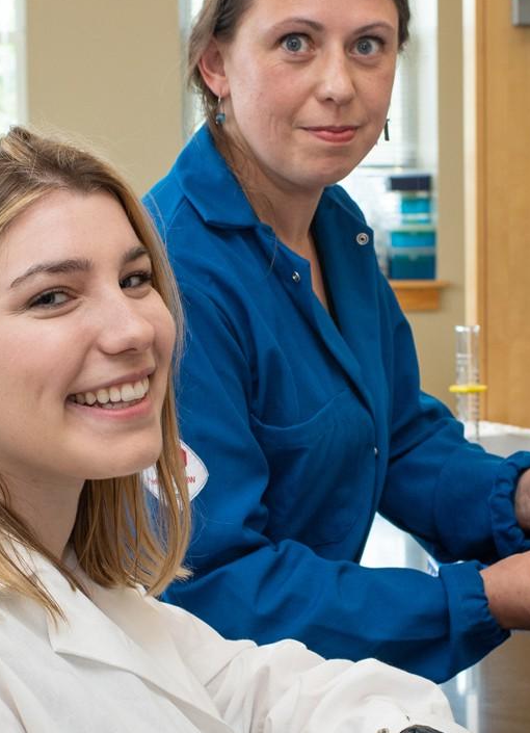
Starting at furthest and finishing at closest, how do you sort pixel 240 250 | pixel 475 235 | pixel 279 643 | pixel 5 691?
pixel 475 235
pixel 240 250
pixel 279 643
pixel 5 691

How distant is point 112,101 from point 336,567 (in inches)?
152

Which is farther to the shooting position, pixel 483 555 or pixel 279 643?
pixel 483 555

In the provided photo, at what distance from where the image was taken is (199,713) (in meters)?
1.13

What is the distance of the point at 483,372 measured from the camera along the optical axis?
310cm

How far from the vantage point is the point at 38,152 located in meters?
1.15

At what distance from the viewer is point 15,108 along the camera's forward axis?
5.45m

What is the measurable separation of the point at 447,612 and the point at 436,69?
13.4 feet

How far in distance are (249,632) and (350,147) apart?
1.81 feet

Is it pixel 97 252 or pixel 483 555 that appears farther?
pixel 483 555

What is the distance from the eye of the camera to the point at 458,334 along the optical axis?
3.03 meters

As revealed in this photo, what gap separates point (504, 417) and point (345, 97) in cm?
156

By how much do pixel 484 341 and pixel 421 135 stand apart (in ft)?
8.04

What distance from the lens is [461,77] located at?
17.7 feet

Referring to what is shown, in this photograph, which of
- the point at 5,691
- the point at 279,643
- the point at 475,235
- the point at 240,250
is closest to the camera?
the point at 5,691

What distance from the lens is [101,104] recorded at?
513 cm

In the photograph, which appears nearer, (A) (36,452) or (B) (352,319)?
(A) (36,452)

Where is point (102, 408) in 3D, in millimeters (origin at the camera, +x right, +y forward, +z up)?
(-117, 1090, -30)

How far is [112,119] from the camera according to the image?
16.8 ft

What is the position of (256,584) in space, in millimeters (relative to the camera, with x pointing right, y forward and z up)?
(-8, 1433, -207)

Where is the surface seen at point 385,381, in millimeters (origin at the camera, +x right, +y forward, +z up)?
(141, 1792, -17)

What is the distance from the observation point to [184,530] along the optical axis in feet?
4.19

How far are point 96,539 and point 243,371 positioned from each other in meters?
0.38
